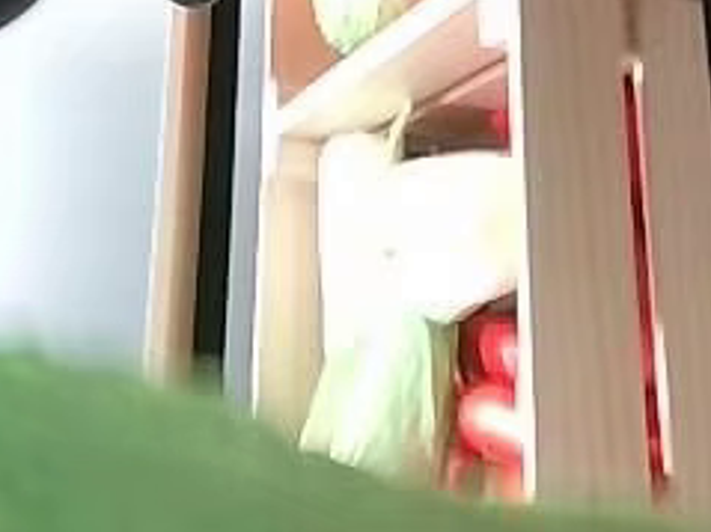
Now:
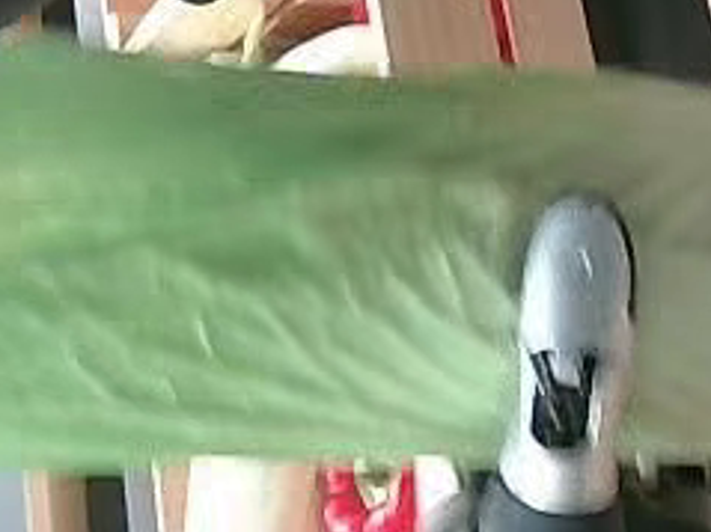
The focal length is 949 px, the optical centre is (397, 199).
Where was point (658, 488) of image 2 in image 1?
out of view
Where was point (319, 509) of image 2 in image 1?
out of view
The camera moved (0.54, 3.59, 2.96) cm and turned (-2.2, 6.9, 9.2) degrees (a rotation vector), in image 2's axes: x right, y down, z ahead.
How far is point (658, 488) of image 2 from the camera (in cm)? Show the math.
Match in image 1: out of view, so can't triangulate
Depth by eye: about 23.6 cm
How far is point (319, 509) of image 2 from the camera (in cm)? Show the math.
Match in image 1: out of view, so can't triangulate
Depth by eye: about 52.6 cm
